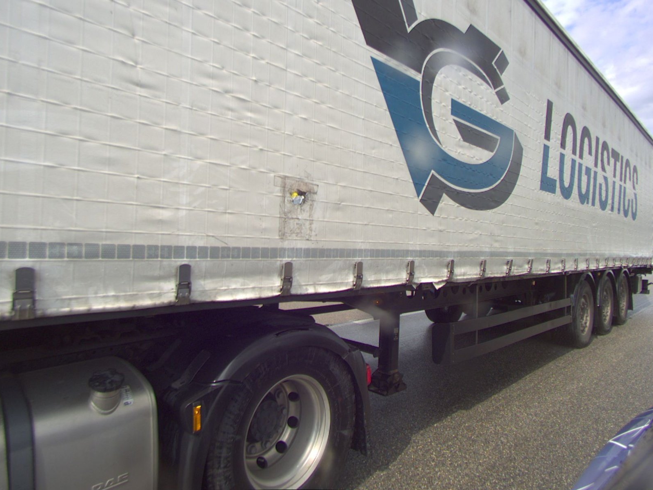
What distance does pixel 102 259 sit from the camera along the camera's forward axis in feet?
4.48

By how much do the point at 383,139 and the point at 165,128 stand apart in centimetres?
146

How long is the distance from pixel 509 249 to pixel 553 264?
1.11 m

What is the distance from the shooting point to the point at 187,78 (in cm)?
149

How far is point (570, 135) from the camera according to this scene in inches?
206

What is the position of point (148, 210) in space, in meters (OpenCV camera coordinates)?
(-0.66, -0.12, 1.44)

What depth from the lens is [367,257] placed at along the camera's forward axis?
2.32m

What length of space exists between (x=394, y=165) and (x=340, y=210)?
0.70 m

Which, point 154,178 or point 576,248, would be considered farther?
point 576,248

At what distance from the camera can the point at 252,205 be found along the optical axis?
1.59 meters

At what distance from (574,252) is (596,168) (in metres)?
1.24

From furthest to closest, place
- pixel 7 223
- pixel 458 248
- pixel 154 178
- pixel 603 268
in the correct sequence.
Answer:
pixel 603 268 → pixel 458 248 → pixel 154 178 → pixel 7 223

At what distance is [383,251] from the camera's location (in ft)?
8.23

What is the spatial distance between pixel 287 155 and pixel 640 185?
362 inches

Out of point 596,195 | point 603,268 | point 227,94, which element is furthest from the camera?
point 603,268

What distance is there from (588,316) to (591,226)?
4.45ft

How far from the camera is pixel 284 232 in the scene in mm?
1862

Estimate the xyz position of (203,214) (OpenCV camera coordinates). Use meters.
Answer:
(-0.51, -0.12, 1.63)

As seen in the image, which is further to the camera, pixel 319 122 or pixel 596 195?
pixel 596 195

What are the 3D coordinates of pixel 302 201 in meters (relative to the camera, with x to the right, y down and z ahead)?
(-0.12, -0.20, 1.91)

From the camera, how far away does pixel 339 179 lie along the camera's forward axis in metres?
2.26

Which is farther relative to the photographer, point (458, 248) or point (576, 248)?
point (576, 248)

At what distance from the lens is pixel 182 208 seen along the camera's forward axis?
1.53m
